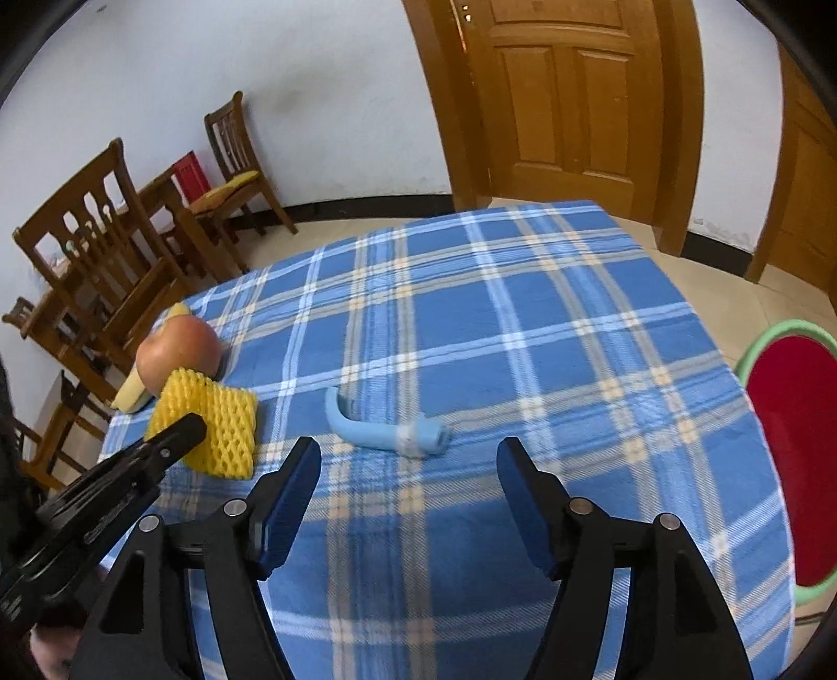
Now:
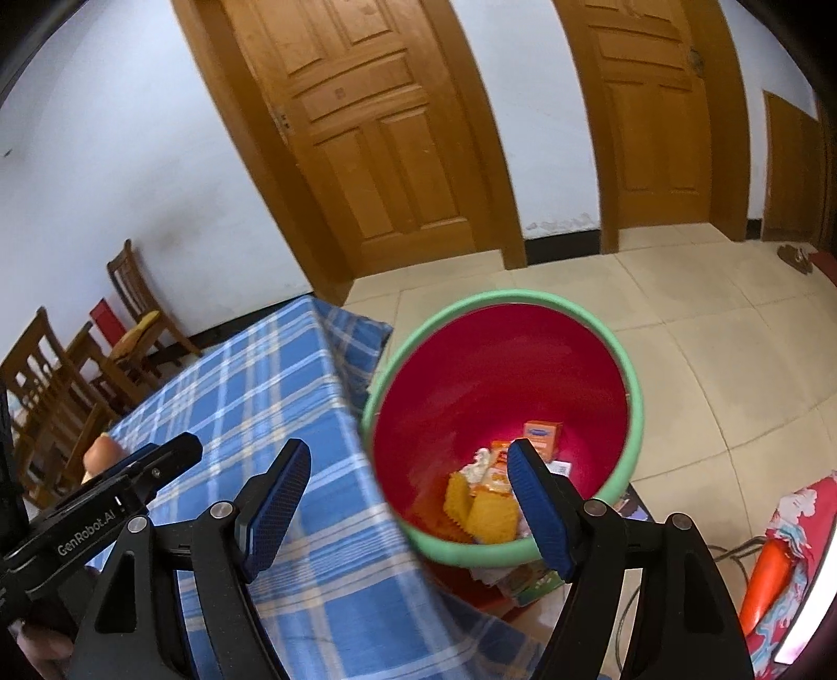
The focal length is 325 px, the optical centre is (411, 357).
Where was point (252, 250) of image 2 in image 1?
[394, 132]
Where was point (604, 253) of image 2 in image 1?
[747, 280]
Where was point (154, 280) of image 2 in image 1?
[259, 140]
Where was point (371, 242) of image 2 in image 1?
[526, 167]
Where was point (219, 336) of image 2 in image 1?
[318, 214]
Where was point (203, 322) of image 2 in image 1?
[307, 194]
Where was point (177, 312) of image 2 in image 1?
[277, 178]
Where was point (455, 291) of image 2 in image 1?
hidden
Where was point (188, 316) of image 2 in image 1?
[290, 185]
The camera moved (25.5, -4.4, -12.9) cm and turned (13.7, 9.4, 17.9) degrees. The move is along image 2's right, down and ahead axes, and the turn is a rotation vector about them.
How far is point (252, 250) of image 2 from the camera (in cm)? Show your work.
In image 1: (394, 132)
Lens distortion: too large to triangulate
Estimated depth ≈ 134.4 cm
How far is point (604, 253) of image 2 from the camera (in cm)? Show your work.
In image 1: (747, 280)
Lens distortion: too large to triangulate
Estimated depth ≈ 117.0 cm
